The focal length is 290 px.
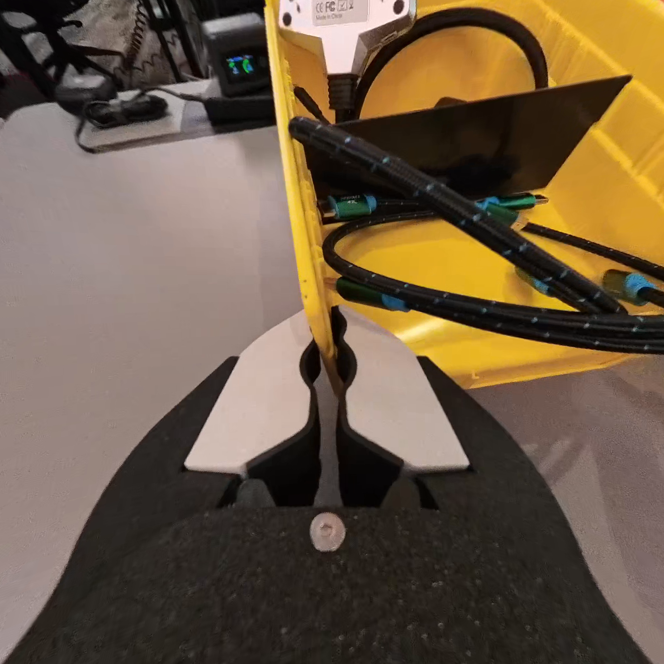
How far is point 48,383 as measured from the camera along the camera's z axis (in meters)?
0.219

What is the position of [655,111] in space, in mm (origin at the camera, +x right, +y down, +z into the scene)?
(179, -122, 159)

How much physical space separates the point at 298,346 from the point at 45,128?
601 mm

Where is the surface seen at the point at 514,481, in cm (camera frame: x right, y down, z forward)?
(3.8, 3.1, 6.0)

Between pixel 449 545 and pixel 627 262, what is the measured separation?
8.53 inches

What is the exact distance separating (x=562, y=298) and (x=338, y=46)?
0.765 feet

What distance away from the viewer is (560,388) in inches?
7.61

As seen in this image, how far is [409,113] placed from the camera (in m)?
0.169

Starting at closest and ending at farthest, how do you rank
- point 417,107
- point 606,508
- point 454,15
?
point 606,508 < point 454,15 < point 417,107

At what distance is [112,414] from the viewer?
20.4 cm

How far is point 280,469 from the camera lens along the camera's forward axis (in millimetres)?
68

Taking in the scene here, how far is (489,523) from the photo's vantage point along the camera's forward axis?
0.054m

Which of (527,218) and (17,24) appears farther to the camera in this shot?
(17,24)

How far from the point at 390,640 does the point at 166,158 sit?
0.468 meters

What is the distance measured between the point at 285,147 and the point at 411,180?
0.070m

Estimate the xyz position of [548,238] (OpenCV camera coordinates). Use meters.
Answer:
(0.160, -0.069, 0.214)

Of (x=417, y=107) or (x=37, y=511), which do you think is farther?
(x=417, y=107)

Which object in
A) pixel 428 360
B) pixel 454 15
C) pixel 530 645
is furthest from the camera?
pixel 454 15

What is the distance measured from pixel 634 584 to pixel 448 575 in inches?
7.40

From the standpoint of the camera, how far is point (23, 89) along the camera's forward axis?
1048 mm

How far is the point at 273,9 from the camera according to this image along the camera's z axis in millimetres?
210

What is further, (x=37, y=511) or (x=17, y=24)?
(x=17, y=24)

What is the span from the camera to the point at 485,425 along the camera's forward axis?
72mm
